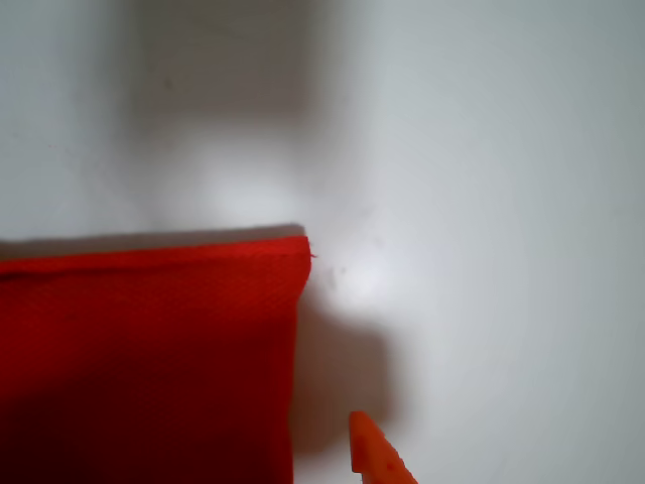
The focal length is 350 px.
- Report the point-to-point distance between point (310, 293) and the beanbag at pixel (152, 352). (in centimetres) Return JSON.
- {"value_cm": 7}
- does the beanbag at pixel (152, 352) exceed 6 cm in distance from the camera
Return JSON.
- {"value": true}
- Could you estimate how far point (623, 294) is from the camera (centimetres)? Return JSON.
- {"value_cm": 16}
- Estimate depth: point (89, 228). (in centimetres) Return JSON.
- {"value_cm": 14}
